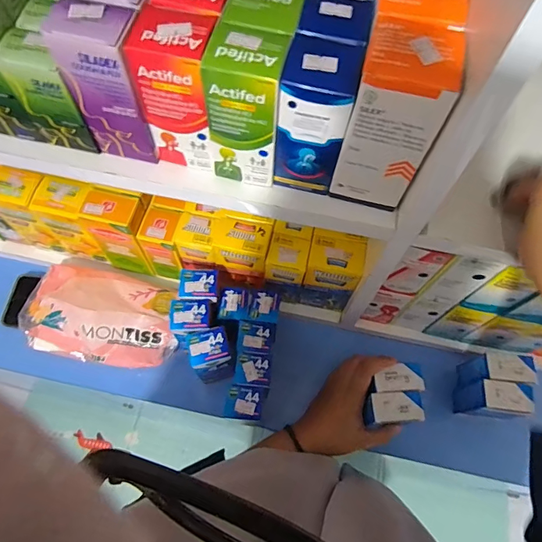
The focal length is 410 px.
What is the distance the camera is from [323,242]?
466 millimetres

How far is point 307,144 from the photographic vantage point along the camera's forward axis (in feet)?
0.977

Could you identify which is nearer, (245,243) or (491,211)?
(491,211)

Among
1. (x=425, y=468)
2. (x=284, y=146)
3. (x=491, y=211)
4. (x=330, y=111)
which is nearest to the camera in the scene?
(x=330, y=111)

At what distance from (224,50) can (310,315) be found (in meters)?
0.385

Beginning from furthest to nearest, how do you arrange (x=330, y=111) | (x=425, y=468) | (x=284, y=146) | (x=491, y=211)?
(x=425, y=468) → (x=491, y=211) → (x=284, y=146) → (x=330, y=111)

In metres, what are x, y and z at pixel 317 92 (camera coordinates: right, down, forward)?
(0.029, -0.114, 0.260)

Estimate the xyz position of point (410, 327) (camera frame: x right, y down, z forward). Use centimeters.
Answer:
(18.9, 7.7, 55.5)

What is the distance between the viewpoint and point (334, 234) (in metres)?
0.474

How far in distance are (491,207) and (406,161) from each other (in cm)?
10.9

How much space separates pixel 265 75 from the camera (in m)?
0.255

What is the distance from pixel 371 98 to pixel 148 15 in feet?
0.512

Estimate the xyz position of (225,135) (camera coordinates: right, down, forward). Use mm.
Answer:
(-34, -101, 304)

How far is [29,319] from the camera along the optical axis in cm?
53.3

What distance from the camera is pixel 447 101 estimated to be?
0.786 ft

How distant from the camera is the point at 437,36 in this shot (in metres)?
0.249

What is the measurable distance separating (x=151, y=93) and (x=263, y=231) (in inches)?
8.31

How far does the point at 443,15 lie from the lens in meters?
0.257

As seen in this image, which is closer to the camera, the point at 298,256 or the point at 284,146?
the point at 284,146

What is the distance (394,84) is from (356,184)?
93mm

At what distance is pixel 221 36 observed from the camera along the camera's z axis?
261 millimetres

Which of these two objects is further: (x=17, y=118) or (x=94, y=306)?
(x=94, y=306)

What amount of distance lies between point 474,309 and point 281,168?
11.36 inches
